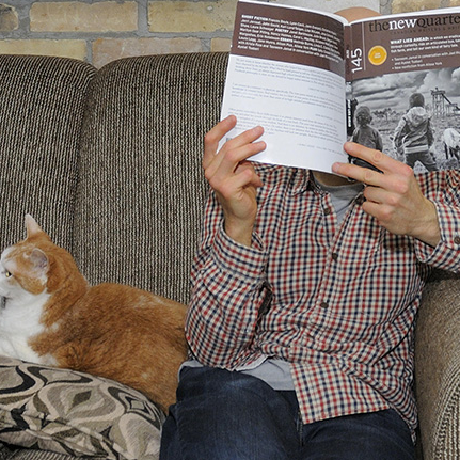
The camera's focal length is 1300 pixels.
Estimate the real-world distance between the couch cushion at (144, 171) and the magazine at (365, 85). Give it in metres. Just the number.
0.58

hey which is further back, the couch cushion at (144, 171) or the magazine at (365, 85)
couch cushion

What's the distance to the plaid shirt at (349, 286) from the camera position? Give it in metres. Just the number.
1.85

